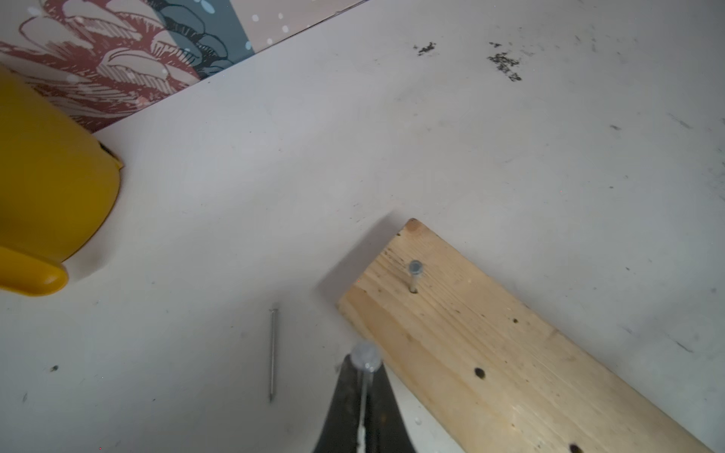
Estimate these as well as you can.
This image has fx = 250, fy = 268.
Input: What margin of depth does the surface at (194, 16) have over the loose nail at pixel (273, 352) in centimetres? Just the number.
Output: 14
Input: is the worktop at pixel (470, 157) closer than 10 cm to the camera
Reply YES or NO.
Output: NO
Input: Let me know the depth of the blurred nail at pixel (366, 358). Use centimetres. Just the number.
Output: 9
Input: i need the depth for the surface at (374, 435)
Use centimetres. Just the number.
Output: 6
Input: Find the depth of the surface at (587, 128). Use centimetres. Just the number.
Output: 24
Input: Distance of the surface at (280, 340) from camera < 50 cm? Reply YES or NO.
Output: YES
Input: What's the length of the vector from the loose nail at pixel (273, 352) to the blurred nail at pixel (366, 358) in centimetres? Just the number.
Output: 13
